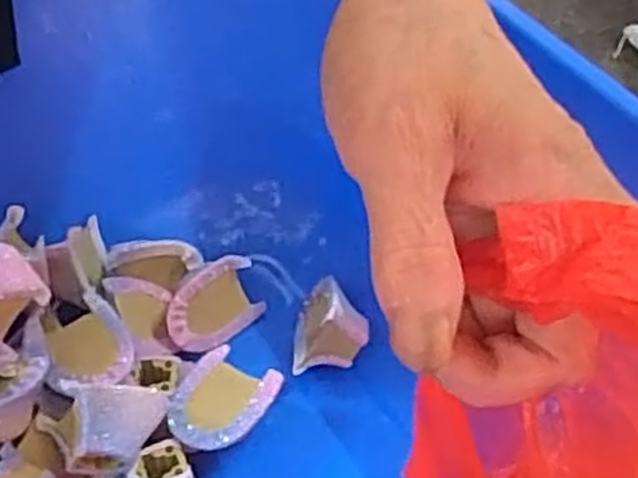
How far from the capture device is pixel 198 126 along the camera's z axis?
0.493 metres

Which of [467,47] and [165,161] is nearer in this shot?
[467,47]

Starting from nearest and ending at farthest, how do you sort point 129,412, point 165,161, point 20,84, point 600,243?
point 600,243 < point 129,412 < point 20,84 < point 165,161

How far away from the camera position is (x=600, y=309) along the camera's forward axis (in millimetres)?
170

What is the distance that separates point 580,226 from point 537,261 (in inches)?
0.54

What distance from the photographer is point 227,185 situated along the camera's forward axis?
0.508 metres

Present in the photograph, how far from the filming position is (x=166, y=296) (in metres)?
0.463

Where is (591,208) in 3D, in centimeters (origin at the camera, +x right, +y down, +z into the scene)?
(5.7, -0.6, 17.1)

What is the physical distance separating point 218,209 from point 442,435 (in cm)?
26.5

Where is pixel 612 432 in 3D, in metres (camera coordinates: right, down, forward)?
(0.095, 0.063, 0.264)

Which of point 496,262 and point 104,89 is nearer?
point 496,262

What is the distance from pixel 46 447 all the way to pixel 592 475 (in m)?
0.246

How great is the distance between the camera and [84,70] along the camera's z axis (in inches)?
17.89

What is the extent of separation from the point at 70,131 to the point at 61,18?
0.062 metres

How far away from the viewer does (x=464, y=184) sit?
7.35 inches

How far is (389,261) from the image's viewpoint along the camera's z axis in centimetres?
17.9

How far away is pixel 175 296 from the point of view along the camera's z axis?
44.3cm

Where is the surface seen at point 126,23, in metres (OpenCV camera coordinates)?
(-0.103, -0.116, 0.453)

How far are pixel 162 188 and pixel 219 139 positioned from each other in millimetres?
44

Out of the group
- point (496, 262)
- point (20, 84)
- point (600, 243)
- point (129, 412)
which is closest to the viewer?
point (600, 243)

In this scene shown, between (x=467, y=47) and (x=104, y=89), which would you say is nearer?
(x=467, y=47)

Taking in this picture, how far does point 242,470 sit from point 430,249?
0.274 metres

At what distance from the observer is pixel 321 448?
423 mm
